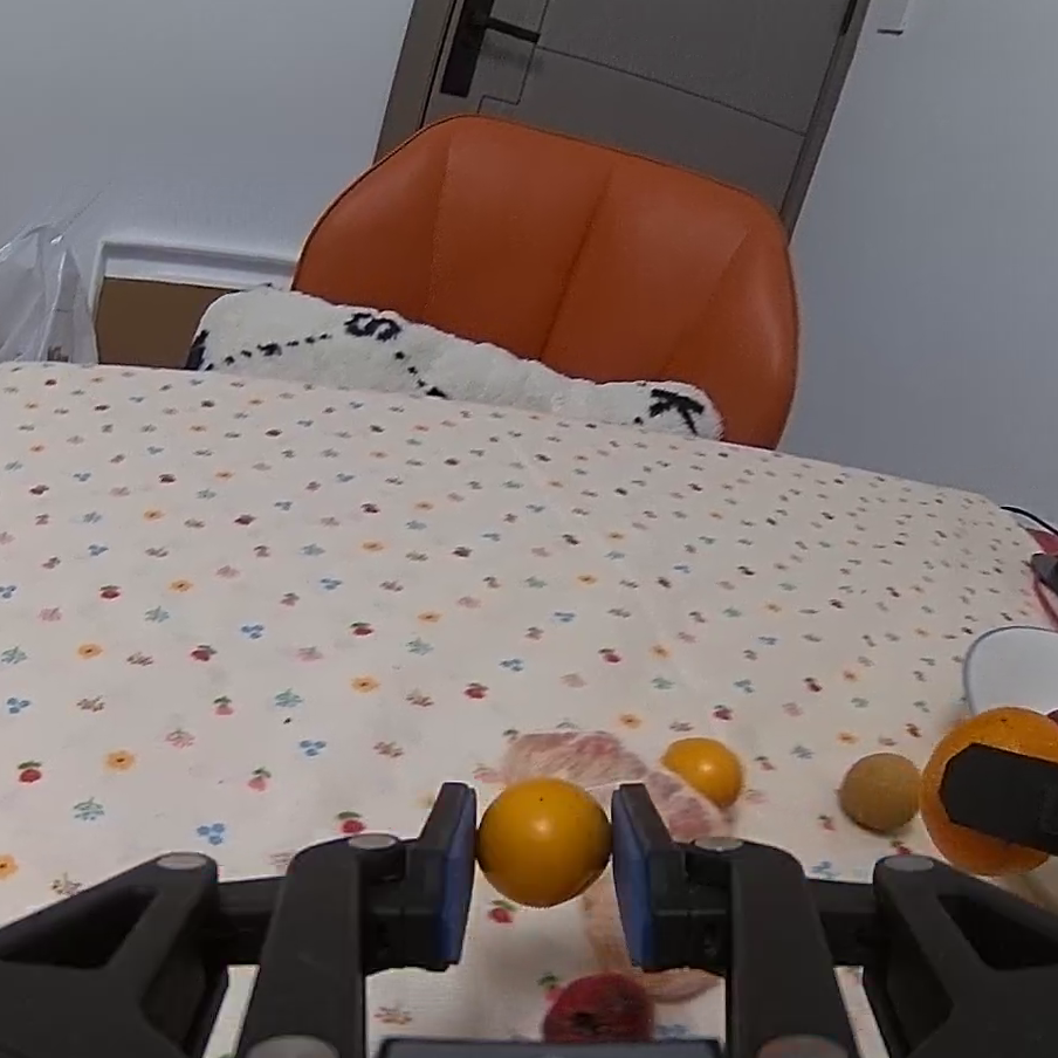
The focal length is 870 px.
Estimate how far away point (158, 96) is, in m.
1.272
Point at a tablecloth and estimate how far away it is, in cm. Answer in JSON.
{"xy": [149, 613], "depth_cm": 26.6}
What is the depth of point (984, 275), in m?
1.212
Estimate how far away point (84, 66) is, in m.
1.191
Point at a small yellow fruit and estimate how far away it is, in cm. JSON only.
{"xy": [543, 842], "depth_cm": 13.6}
